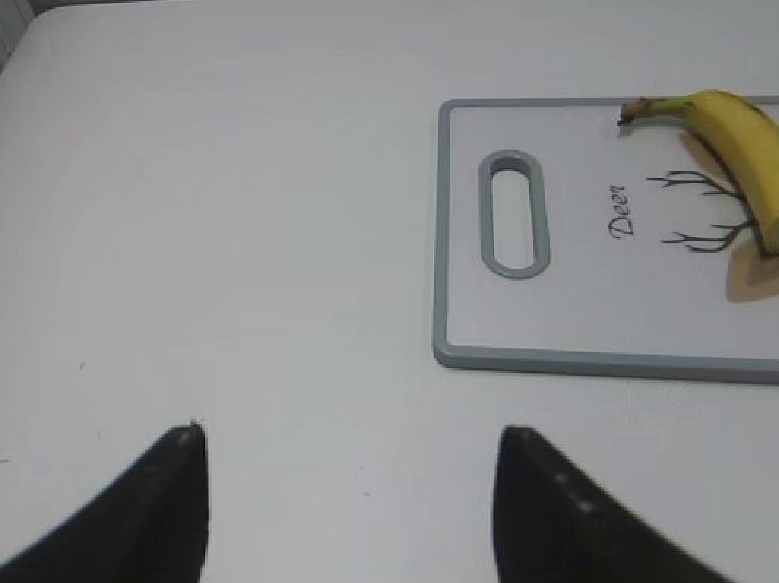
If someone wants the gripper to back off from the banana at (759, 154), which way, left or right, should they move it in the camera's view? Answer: left
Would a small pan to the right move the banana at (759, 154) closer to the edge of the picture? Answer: no
